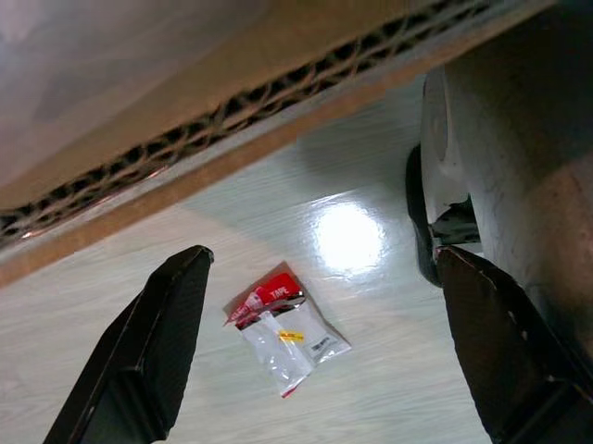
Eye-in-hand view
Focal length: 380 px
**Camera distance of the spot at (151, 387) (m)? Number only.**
0.069

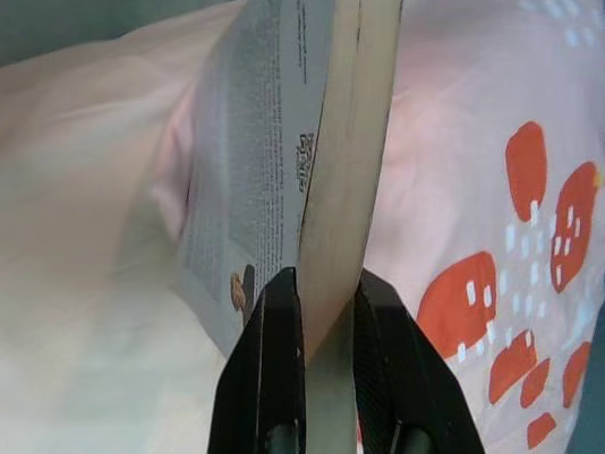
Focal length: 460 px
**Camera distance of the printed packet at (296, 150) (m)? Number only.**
0.115

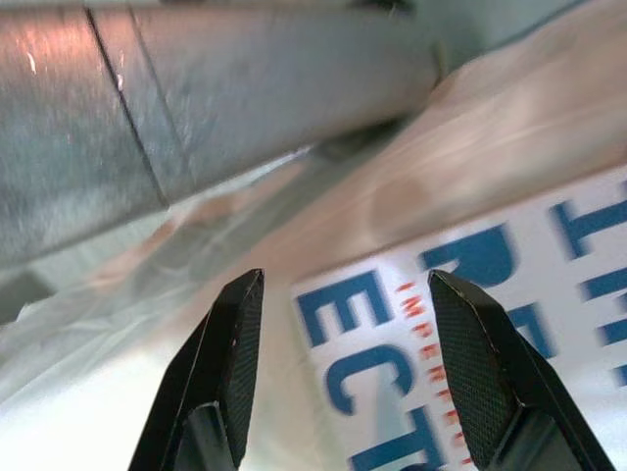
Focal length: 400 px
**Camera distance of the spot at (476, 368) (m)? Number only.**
0.080

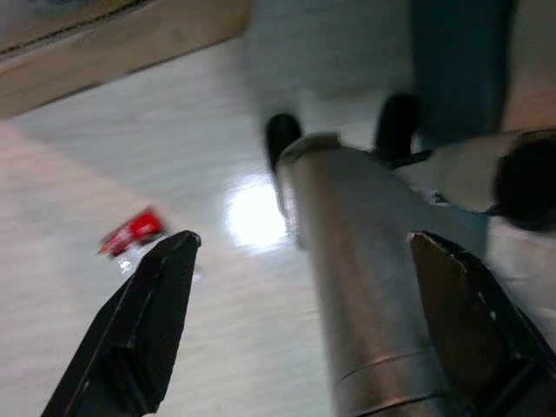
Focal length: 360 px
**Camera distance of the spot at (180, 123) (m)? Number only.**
0.560

